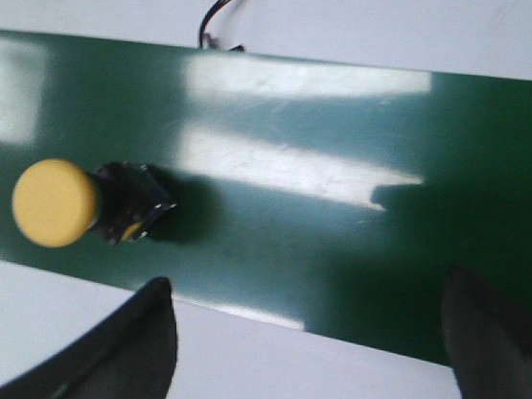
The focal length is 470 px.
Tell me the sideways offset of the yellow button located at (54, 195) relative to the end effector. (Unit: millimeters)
Left: 106 millimeters
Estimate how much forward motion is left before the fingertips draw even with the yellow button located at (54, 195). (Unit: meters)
0.081 meters
